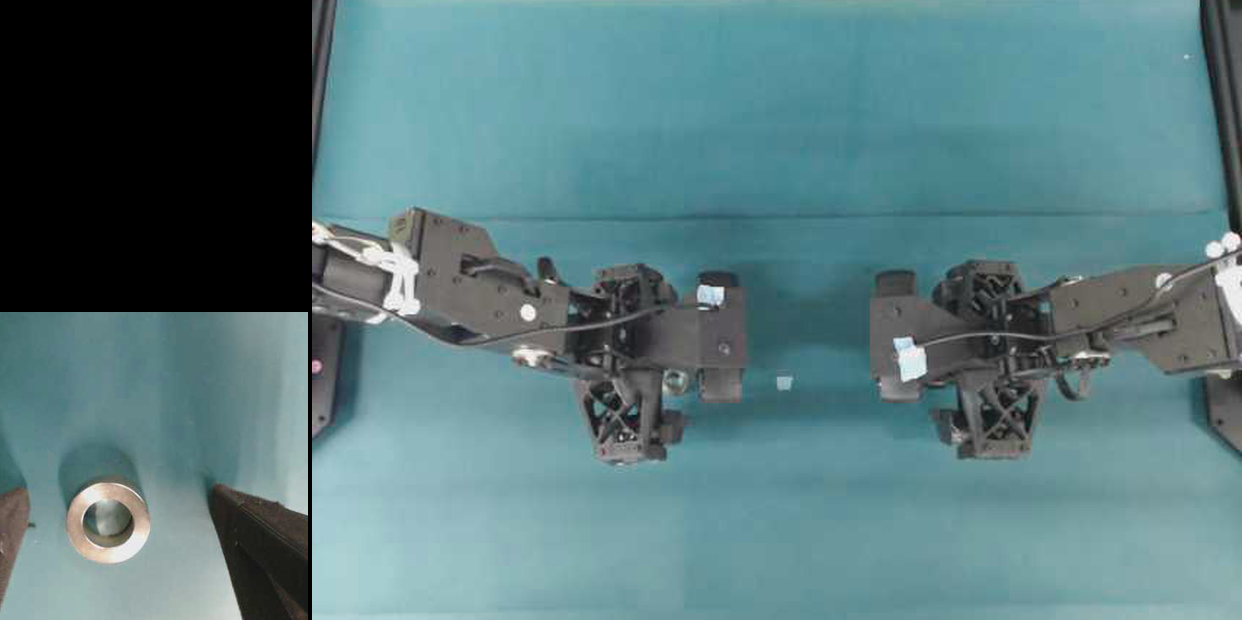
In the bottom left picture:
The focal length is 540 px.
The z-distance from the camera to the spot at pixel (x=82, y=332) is 15.5 centimetres.
